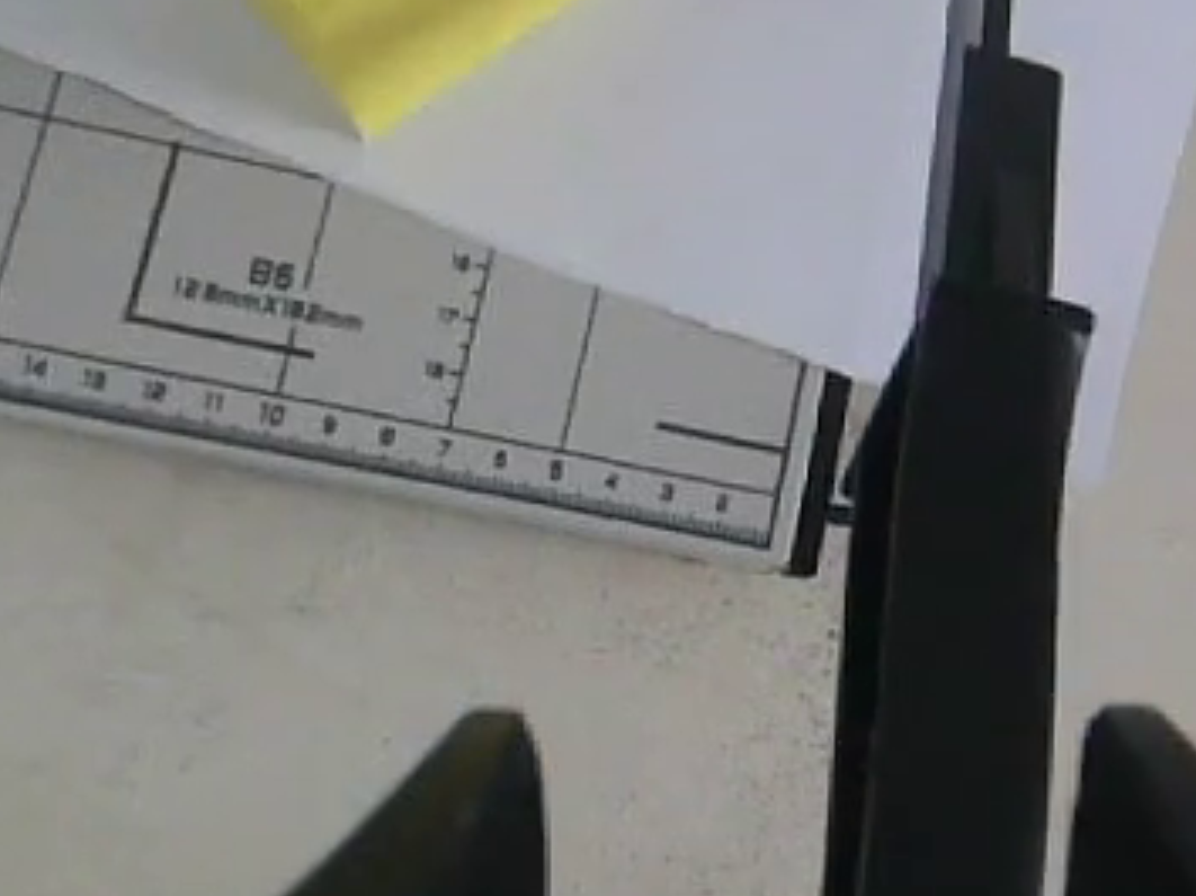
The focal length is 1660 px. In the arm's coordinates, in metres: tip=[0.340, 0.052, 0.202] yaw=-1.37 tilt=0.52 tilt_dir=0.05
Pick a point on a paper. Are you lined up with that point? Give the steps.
Paper: pixel (704, 147)
Going straight down, the gripper lands at: (704, 706)
Gap right in the image ≈ -0.005 m
Gap up in the image ≈ 0.103 m
Image right, in the arm's axes = (cos(yaw), sin(yaw)) = (cos(-1.37), sin(-1.37)) = (0.199, -0.980)
Image up, in the arm's axes = (-sin(yaw), cos(yaw)) = (0.980, 0.199)
Move = gap right × image right + gap up × image up = -0.005 × (0.199, -0.980) + 0.103 × (0.980, 0.199) = (0.100, 0.025) m
Target = tip + move = (0.340, 0.052) + (0.100, 0.025) = (0.440, 0.077) m
Distance to move = √(0.100² + 0.025²) = 0.103 m
Lined up (within 0.02 m)? 0.103 ≥ 0.02, so no
